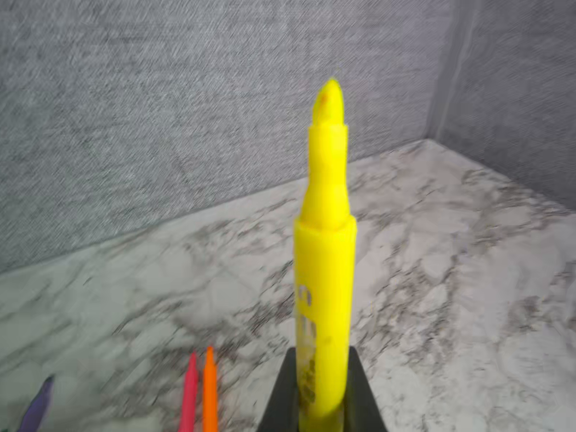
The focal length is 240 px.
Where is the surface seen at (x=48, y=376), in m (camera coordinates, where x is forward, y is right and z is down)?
(0.338, -0.292, 0.185)

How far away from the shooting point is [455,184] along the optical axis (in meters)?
0.566

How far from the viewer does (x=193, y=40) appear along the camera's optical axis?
45.8 cm

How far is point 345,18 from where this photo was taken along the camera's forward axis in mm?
533

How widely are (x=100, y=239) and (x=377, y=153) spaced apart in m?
0.682

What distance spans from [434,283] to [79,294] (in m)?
0.566

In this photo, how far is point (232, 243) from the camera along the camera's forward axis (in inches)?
18.84

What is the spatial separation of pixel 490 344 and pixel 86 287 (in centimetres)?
61.4

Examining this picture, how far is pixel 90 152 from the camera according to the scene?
480 mm

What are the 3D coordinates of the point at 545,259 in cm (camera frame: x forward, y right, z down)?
(39.0, 47.0, 7.4)

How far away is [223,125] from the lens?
548mm

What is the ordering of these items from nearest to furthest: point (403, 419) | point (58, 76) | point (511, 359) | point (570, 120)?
point (403, 419)
point (511, 359)
point (58, 76)
point (570, 120)

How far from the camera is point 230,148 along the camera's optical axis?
576mm

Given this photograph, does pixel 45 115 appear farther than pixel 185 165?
No

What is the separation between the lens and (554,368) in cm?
27.2

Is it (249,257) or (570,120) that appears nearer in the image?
(249,257)

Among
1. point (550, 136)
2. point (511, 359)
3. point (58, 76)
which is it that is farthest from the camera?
point (550, 136)

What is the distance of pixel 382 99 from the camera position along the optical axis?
68.2 cm

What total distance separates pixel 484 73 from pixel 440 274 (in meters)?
0.595

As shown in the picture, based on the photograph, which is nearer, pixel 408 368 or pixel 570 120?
pixel 408 368

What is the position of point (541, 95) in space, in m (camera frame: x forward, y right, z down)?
(0.524, 0.613, -0.276)

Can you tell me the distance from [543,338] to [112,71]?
29.82 inches

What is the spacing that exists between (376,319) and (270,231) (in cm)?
24.9
